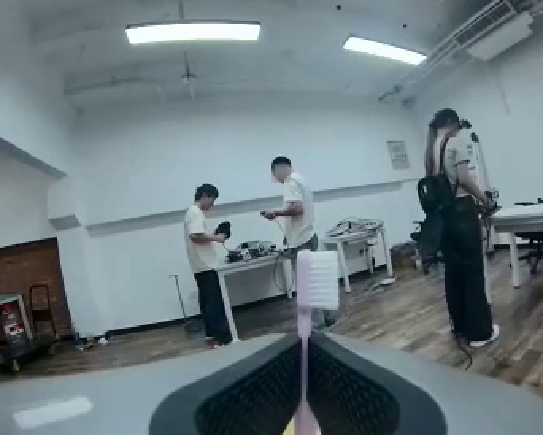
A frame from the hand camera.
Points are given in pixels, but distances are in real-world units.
1. Measure how far point (162, 64) and point (196, 319) are from each other. Tell me briefly.
roughly 10.5ft
2. Work out how far point (130, 143) is from the camera's viewpoint. Tell me briefly.
Approximately 9.6ft.
3. camera to point (196, 319) distance pls
Tell me briefly.
9.5ft or so.
